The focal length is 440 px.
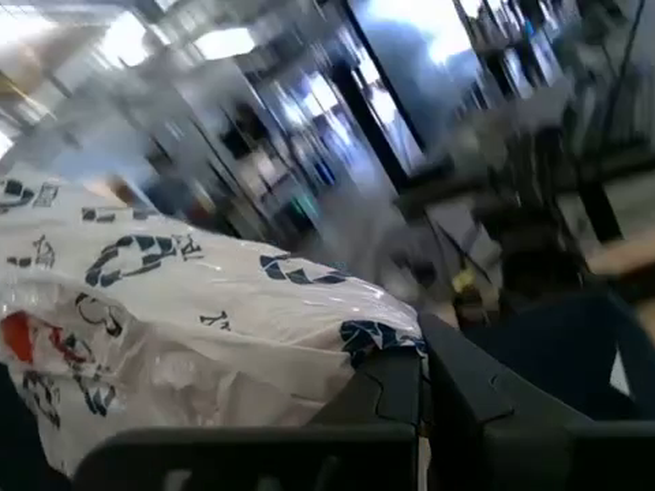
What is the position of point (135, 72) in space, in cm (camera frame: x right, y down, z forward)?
(-164.2, -149.1, 398.7)

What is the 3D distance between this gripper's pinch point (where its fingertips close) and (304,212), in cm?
360.7

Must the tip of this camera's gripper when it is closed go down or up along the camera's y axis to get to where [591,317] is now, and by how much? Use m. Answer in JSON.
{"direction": "down", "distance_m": 0.054}

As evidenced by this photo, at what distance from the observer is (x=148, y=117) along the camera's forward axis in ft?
13.320

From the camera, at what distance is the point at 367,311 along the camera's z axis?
9.8cm

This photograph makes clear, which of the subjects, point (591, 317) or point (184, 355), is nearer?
point (184, 355)

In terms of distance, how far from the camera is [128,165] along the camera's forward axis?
4.071 metres

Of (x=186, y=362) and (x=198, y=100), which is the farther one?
(x=198, y=100)

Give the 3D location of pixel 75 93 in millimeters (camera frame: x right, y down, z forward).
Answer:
(-2081, -1265, 3882)

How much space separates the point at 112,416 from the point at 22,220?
0.248 feet

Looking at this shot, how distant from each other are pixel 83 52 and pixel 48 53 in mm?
248

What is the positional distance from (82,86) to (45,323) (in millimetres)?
4446

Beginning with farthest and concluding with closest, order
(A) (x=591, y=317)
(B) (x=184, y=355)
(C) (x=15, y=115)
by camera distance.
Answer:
(C) (x=15, y=115) → (A) (x=591, y=317) → (B) (x=184, y=355)

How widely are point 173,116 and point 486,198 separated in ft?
13.158

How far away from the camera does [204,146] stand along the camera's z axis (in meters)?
4.146

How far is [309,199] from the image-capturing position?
370.5 centimetres

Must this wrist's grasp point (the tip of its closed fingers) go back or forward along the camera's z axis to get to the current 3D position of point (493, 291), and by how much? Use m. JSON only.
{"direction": "forward", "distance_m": 0.382}

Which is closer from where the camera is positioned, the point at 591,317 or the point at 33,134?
the point at 591,317

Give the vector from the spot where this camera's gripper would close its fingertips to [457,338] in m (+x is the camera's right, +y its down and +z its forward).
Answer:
(0.005, -0.002, -0.022)

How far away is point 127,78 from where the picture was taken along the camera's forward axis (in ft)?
13.062

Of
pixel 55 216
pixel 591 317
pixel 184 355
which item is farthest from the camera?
pixel 591 317

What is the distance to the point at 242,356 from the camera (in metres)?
0.099

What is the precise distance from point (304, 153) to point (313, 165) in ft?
0.426

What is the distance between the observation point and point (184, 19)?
3.938 meters

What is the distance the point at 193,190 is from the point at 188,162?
0.819ft

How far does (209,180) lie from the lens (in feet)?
13.670

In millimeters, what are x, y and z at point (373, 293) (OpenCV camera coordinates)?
(12, 12, 109)
